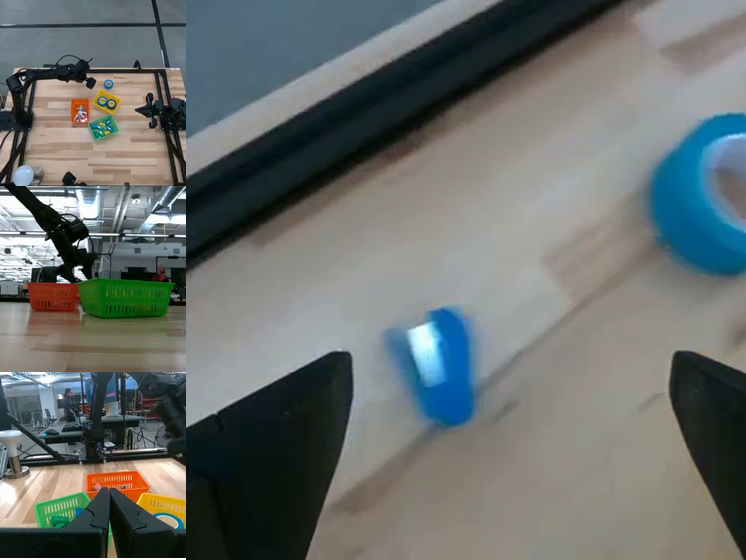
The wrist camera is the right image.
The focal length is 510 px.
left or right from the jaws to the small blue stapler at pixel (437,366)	Left.
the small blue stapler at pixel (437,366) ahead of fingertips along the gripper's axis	4.9 centimeters.
